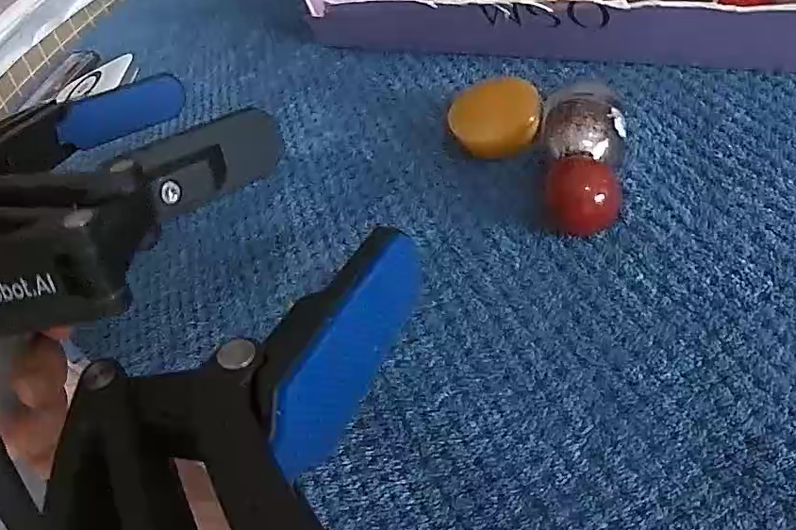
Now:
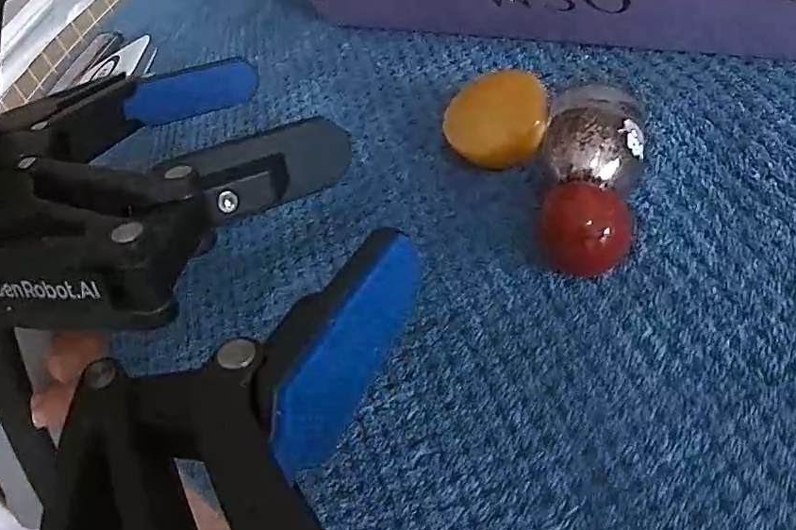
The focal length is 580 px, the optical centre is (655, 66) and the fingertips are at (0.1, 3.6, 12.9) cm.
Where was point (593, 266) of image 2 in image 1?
[590, 226]
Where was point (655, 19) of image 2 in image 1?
[630, 33]
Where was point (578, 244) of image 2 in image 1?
[577, 209]
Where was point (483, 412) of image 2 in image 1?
[500, 354]
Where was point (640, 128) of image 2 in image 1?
[623, 117]
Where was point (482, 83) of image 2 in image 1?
[479, 89]
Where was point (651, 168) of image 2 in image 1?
[631, 152]
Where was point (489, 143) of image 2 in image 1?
[490, 136]
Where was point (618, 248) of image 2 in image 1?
[611, 211]
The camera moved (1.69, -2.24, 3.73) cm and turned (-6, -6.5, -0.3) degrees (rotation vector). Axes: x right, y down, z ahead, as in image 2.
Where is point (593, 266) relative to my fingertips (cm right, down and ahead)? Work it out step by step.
In image 1: (590, 226)
Lens distortion: small
Corrected for the turn = (590, 226) rotated by (6, 6.5, 0.3) degrees = (656, 161)
Shift in y = 161 - 266 = -105 px
Pixels from centre = 161 - 66 = 95 px
Depth = (focal length · move down - pixels from centre · move ahead) / shift = (580 · (-2.24) - 95 · 3.73) / (-105) = (-1299.2 - 354.35) / (-105) = -1653.55 / (-105) = 15.7 cm
Right of the camera ≈ -1.8 cm
Down from the camera ≈ 5.7 cm
From the fingertips = (right, down, depth) - fingertips = (-1.8, 5.7, 15.7) - (0.1, 3.6, 12.9) = (-1.9, 2.1, 2.8) cm
Between the fingers? no
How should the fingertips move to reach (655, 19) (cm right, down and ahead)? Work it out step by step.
In image 1: (630, 33)
Lens distortion: small
Corrected for the turn = (630, 33) rotated by (6, 6.5, 0.3) degrees = (696, -29)
Shift in y = -29 - 19 = -48 px
Pixels from centre = -29 - 66 = -95 px
Depth = (focal length · move down - pixels from centre · move ahead) / shift = (580 · (-2.24) - (-95) · 3.73) / (-48) = (-1299.2 - (-354.35)) / (-48) = -944.85 / (-48) = 19.7 cm
Right of the camera = (x - centre x) · depth / focal length = (655 - 655) · 19.7 / 580 = 0.0 cm
Down from the camera = (y - centre y) · depth / focal length = (19 - 66) · 19.7 / 580 = -1.6 cm
From the fingertips = (right, down, depth) - fingertips = (0.0, -1.6, 19.7) - (0.1, 3.6, 12.9) = (-0.1, -5.2, 6.8) cm
Between the fingers? no
